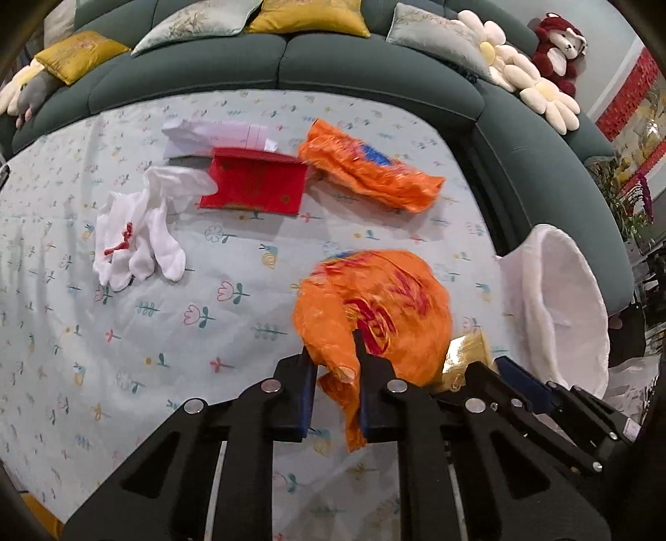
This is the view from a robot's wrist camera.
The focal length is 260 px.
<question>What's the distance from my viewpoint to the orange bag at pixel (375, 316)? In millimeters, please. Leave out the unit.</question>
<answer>130</answer>
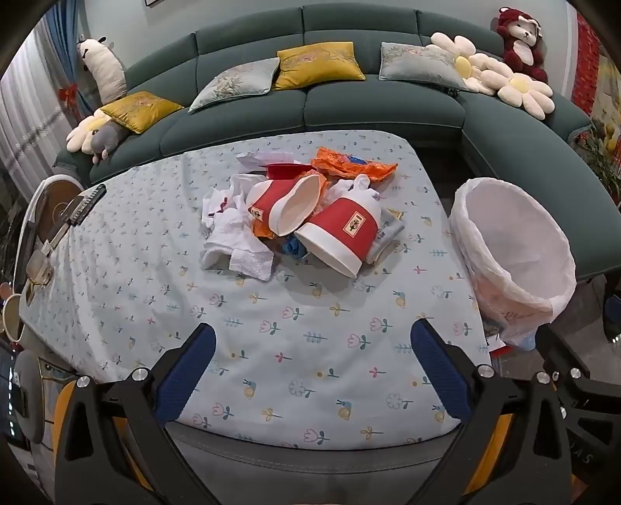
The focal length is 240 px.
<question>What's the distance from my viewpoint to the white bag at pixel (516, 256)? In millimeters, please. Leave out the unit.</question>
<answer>363</answer>
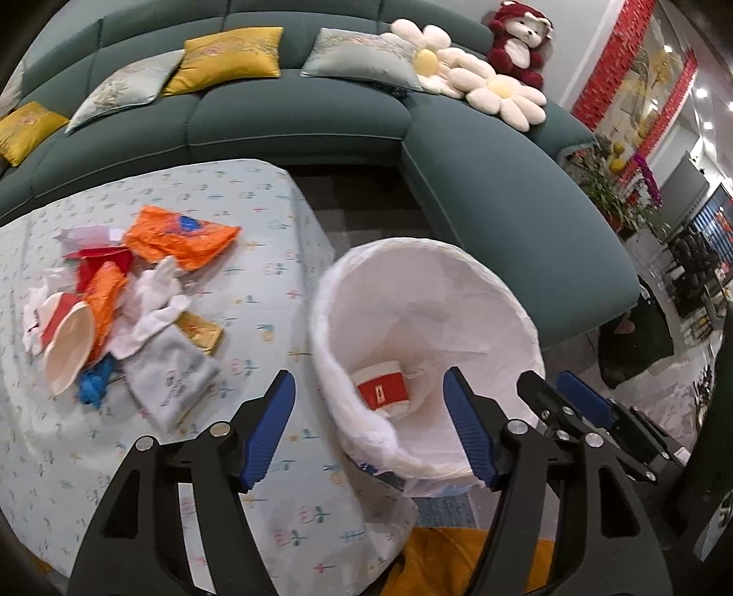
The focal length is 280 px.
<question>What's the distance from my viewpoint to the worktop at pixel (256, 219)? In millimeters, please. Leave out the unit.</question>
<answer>318</answer>
